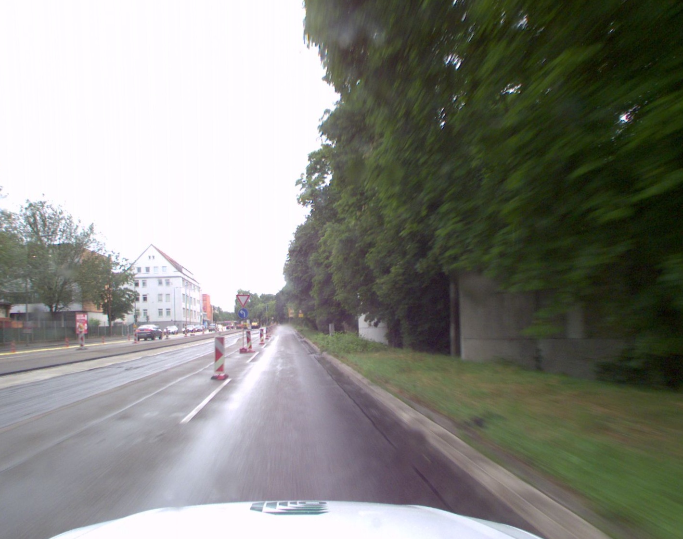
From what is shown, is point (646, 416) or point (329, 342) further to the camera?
point (329, 342)

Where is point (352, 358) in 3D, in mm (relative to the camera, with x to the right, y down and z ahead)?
(288, 3165, 16696)

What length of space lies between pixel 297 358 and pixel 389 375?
998 cm

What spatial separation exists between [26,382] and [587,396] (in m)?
13.6

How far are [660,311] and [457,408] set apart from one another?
5.95 metres

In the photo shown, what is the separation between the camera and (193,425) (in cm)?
661

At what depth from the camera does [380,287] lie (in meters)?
20.6

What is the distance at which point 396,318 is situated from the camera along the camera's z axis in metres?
23.5

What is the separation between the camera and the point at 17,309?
6784cm

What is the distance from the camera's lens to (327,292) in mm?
39855

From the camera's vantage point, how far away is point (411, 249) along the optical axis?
1678 centimetres

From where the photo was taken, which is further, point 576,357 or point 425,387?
point 576,357

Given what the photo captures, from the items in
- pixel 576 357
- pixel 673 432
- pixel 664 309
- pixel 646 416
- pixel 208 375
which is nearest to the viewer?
pixel 673 432

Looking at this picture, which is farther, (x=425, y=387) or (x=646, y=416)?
(x=425, y=387)

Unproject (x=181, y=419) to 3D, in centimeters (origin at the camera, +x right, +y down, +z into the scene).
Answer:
(-260, 239, 707)

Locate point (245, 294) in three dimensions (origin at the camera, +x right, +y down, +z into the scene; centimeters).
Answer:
(-568, 142, 2634)

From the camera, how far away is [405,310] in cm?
2093

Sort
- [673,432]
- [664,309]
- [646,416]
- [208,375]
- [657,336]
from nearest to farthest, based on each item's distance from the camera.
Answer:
[673,432] → [646,416] → [657,336] → [664,309] → [208,375]

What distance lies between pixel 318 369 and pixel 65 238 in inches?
1991

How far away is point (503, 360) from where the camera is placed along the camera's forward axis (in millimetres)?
14616

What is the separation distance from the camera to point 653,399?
25.2 feet

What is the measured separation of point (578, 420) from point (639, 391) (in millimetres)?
2497

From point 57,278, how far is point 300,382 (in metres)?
45.3
